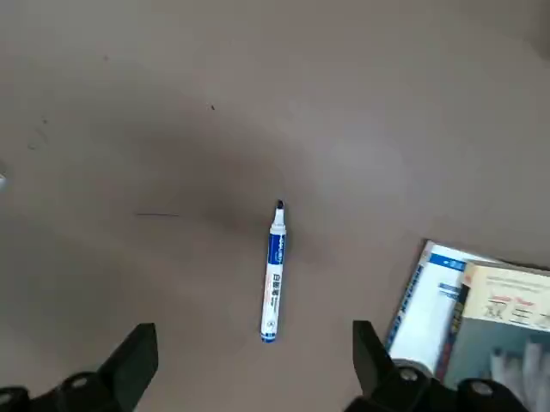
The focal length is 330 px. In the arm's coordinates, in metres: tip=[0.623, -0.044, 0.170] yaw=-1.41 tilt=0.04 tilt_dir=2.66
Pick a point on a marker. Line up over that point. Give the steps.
Marker: pixel (274, 275)
Going straight down, the gripper lands at: (271, 243)
Error right in the picture ≈ 0.003 m
Error up in the picture ≈ -0.031 m
Picture right, in the arm's axes = (cos(yaw), sin(yaw)) = (cos(-1.41), sin(-1.41)) = (0.160, -0.987)
Picture up, in the arm's axes = (-sin(yaw), cos(yaw)) = (0.987, 0.160)
Move = error right × picture right + error up × picture up = 0.003 × (0.160, -0.987) + (-0.031) × (0.987, 0.160) = (-0.030, -0.008) m
New position = tip + move = (0.623, -0.044) + (-0.030, -0.008) = (0.593, -0.052) m
Length of the move = √((-0.030)² + (-0.008)²) = 0.031 m
Lined up before moving (within 0.02 m)? 0.031 ≥ 0.02, so no
